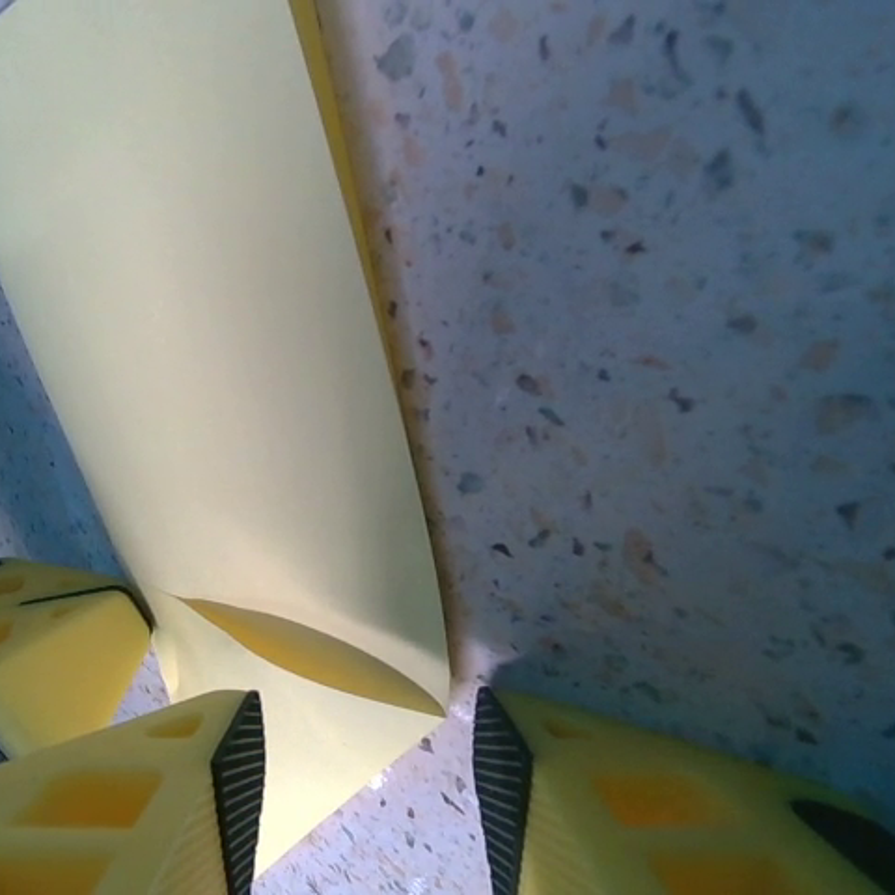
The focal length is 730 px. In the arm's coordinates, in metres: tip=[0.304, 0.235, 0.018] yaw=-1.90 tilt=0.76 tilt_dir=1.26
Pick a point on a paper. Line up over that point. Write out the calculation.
Paper: pixel (138, 153)
Going straight down, the gripper lands at: (424, 680)
Error right in the image ≈ -0.049 m
Error up in the image ≈ 0.065 m
Image right, in the arm's axes = (cos(yaw), sin(yaw)) = (cos(-1.90), sin(-1.90)) = (-0.323, -0.946)
Image up, in the arm's axes = (-sin(yaw), cos(yaw)) = (0.946, -0.323)
Move = error right * image right + error up * image up = -0.049 * (-0.323, -0.946) + 0.065 * (0.946, -0.323) = (0.077, 0.025) m
New position = tip + move = (0.304, 0.235) + (0.077, 0.025) = (0.381, 0.260) m
Length of the move = sqrt(0.077^2 + 0.025^2) = 0.081 m
Lined up already (within 0.02 m)? 0.081 >= 0.02, so no
